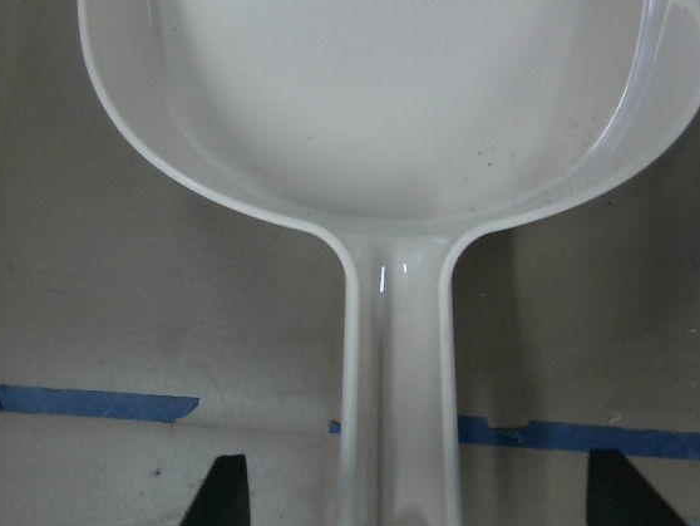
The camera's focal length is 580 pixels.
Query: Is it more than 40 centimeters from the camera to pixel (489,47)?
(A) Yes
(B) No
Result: B
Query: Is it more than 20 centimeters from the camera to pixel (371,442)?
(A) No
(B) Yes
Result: A
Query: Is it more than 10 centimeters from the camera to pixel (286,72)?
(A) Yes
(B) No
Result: A
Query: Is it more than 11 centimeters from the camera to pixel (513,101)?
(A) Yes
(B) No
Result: A
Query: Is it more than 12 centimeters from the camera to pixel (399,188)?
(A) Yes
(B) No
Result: A
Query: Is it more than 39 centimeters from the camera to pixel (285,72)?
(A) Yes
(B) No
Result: B
